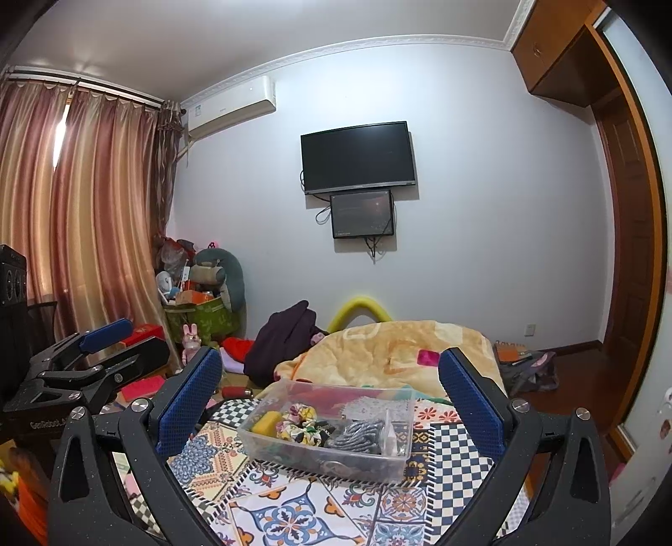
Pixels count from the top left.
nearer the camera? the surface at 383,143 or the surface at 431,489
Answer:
The surface at 431,489
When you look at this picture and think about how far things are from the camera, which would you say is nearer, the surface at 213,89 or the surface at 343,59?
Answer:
The surface at 343,59
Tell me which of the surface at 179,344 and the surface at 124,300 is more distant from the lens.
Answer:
The surface at 179,344
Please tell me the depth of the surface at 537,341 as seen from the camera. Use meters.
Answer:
Roughly 1.45 m
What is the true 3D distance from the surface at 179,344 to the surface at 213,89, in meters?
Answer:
Roughly 2.22 m
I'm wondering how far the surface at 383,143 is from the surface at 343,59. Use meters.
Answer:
Roughly 0.85 m
